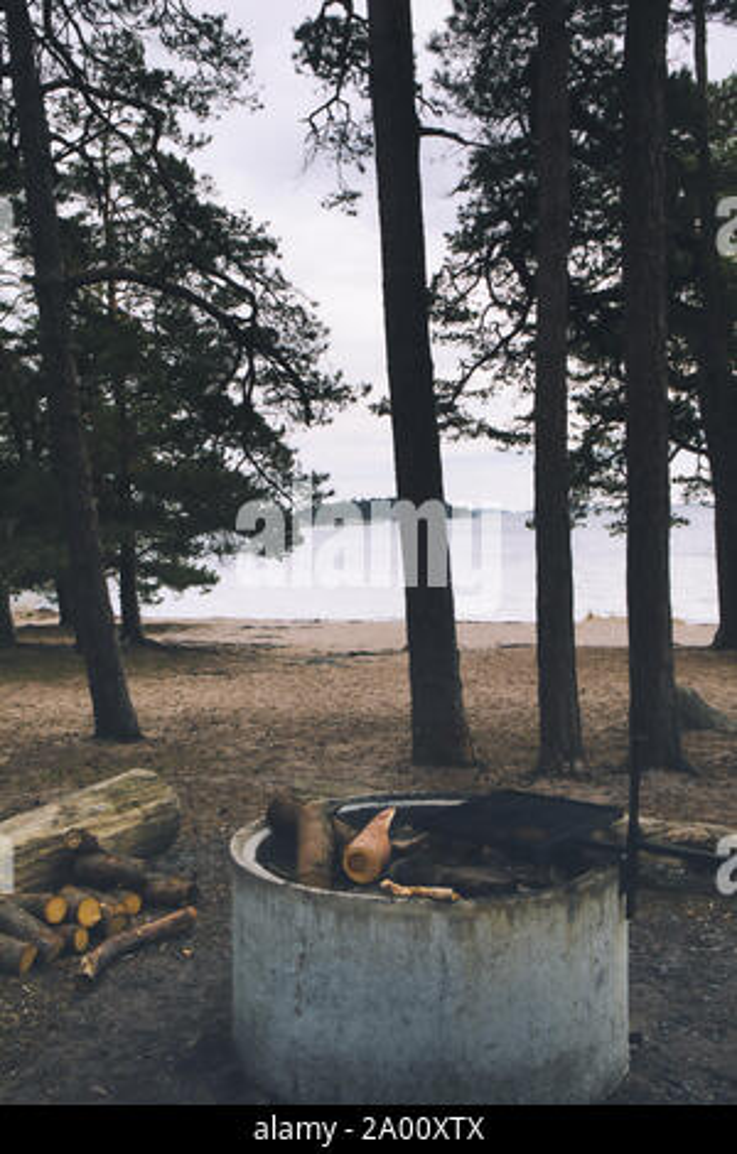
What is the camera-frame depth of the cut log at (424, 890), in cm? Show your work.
Edges: (380, 887), (460, 898)
True span across the view ~ 35.2 cm
Span in the image = sqrt((460 - 380)**2 + (898 - 887)**2) = 81 px
Focal length ~ 990 px
Depth = focal length * true span / span in the image = 990 * 35.2 / 81 = 430.2 cm
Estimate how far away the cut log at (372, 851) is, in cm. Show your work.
Edges: (381, 810), (368, 885)
True span across the view ~ 36.8 cm
Span in the image = sqrt((381 - 368)**2 + (885 - 810)**2) = 76 px
Depth = focal length * true span / span in the image = 990 * 36.8 / 76 = 479.4 cm
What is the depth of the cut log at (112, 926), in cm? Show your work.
Edges: (95, 933), (129, 917)
True span across the view ~ 23.4 cm
Span in the image = sqrt((129 - 95)**2 + (933 - 917)**2) = 38 px
Depth = focal length * true span / span in the image = 990 * 23.4 / 38 = 609.6 cm
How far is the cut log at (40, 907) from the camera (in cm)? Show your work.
Edges: (22, 896), (63, 923)
True span across the view ~ 29.4 cm
Span in the image = sqrt((63 - 22)**2 + (923 - 896)**2) = 49 px
Depth = focal length * true span / span in the image = 990 * 29.4 / 49 = 594.0 cm
